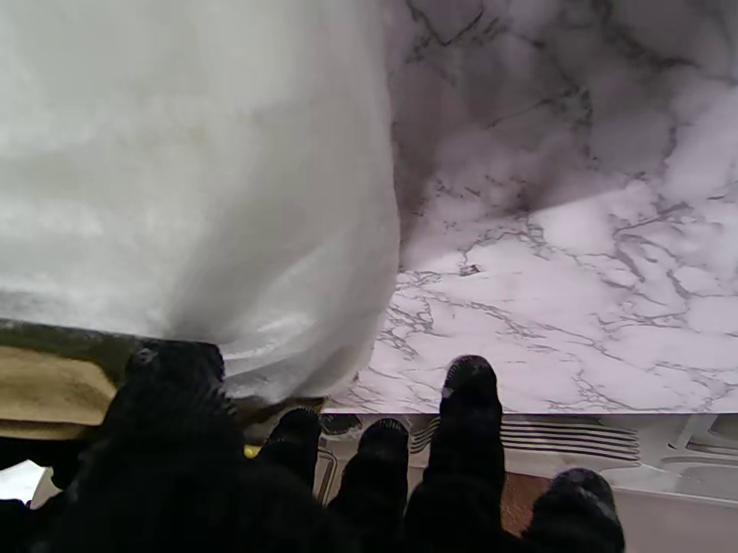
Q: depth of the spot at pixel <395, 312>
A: about 294 millimeters
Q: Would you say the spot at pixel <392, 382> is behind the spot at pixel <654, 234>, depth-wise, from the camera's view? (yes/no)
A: yes
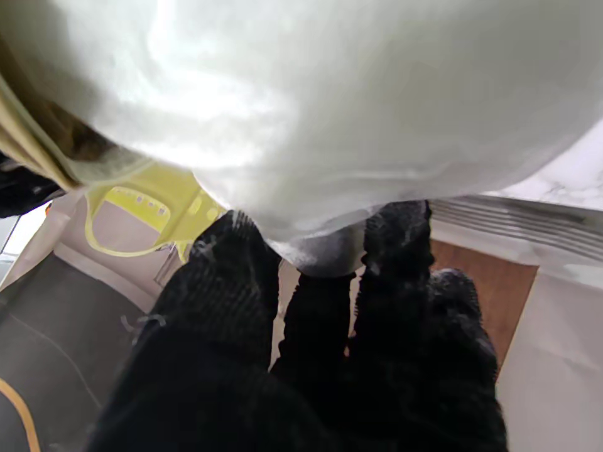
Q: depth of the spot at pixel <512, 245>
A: about 394 millimeters
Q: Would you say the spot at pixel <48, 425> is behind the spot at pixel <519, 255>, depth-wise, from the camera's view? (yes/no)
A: yes
